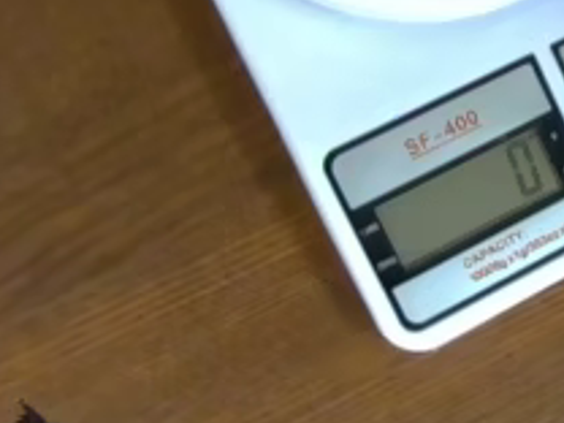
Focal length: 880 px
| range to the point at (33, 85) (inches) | 10.9 |
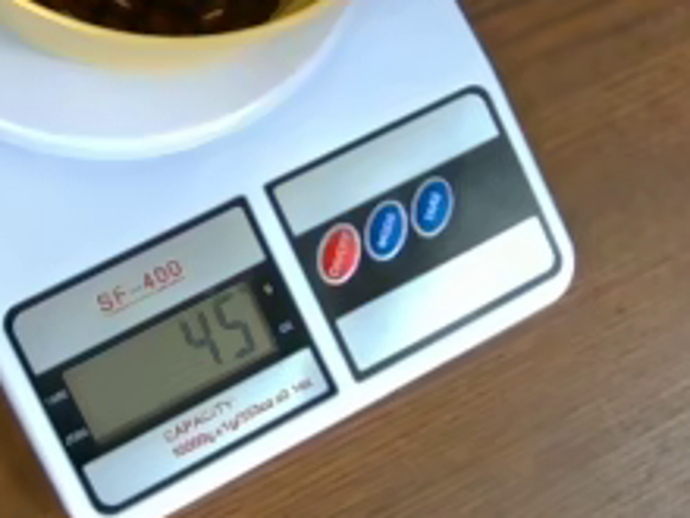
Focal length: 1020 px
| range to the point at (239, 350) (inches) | 10.0 |
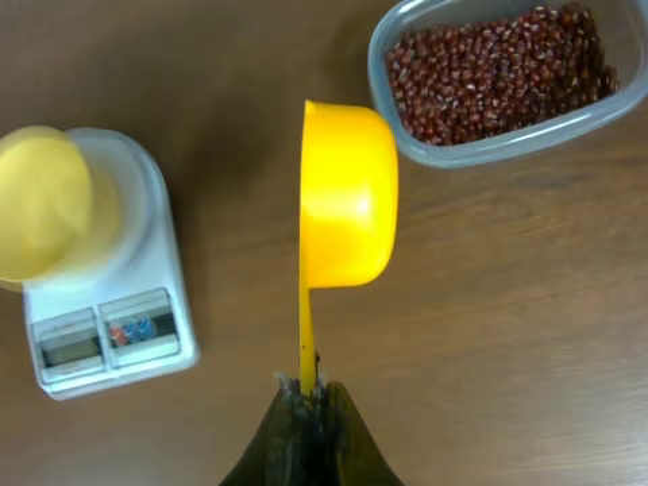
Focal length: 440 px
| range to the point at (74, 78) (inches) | 17.6 |
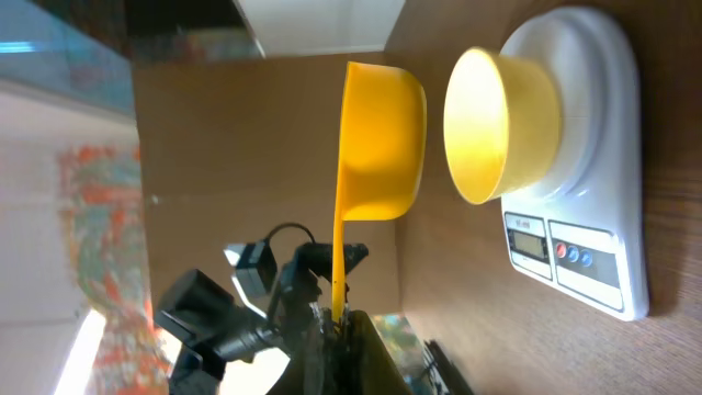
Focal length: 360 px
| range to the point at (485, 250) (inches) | 18.5 |
